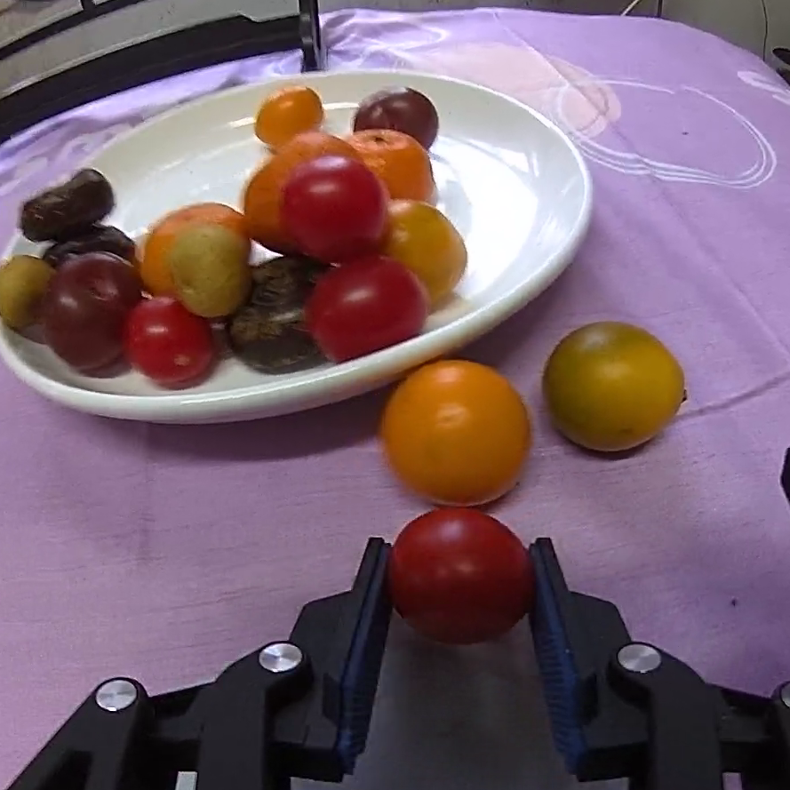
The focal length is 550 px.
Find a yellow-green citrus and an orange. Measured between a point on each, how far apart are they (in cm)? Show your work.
Yellow-green citrus: at (612, 387), depth ≈ 14.2 cm
Orange: at (457, 431), depth ≈ 12.9 cm
Gap across the image ≈ 4.3 cm
Depth gap = 14.2 - 12.9 = 1.3 cm
Total distance = sqrt(gap across the image^2 + depth gap^2) = sqrt(4.3^2 + 1.3^2) = 4.5 cm
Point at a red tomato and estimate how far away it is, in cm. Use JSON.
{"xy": [461, 575], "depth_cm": 10.1}
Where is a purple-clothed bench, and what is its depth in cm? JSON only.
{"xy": [777, 264], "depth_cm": 21.6}
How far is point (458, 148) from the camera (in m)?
0.249
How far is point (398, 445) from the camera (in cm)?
13.3
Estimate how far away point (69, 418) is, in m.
0.161
